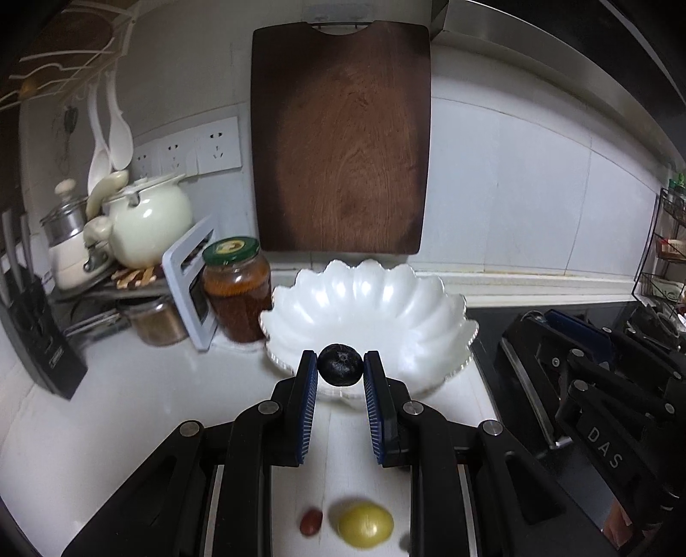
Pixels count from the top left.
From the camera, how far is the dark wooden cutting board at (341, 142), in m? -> 0.337 metres
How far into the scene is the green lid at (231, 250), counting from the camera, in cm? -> 32.6 centimetres
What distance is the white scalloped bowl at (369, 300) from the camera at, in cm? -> 44.8 centimetres
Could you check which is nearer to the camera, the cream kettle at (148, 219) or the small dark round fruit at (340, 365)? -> the small dark round fruit
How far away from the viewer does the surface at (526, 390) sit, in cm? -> 27.0 centimetres
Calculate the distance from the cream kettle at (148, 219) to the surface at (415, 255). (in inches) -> 17.4 inches
